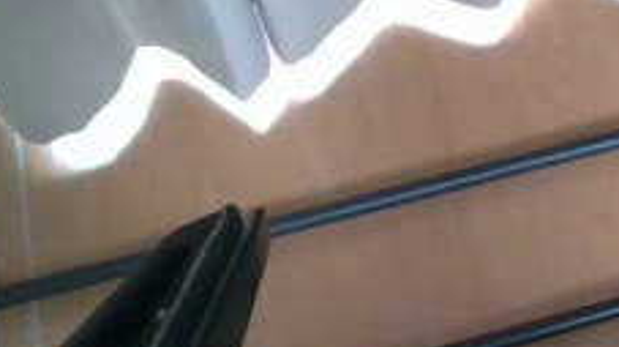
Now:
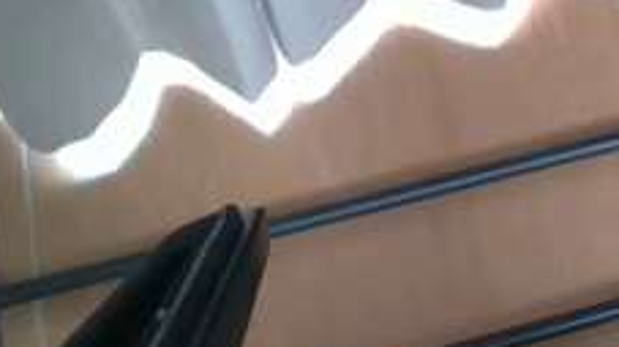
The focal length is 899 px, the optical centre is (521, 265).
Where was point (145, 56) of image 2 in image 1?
[141, 51]
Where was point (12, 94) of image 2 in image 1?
[5, 84]
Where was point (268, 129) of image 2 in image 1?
[261, 127]
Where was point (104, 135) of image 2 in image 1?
[99, 126]
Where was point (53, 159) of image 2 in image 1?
[47, 151]
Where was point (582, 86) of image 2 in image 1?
[578, 85]
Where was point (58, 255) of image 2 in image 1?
[54, 255]
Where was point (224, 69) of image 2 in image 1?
[217, 67]
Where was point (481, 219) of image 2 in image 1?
[478, 219]
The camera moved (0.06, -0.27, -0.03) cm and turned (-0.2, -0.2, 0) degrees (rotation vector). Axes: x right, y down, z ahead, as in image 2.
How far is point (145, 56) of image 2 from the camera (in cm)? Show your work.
In image 1: (141, 51)
Lens distortion: small
Without the rotation = (141, 51) rotated by (0.2, 0.2, 0) degrees = (144, 48)
Shift in y = 48 − 56 = -8 px, too small to triangulate
Depth by eye ≈ 87.3 cm
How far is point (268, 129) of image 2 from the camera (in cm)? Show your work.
In image 1: (261, 127)
Lens distortion: small
Without the rotation = (261, 127) rotated by (0.2, 0.2, 0) degrees = (264, 124)
Shift in y = 124 − 129 = -5 px, too small to triangulate
Depth by eye ≈ 89.3 cm
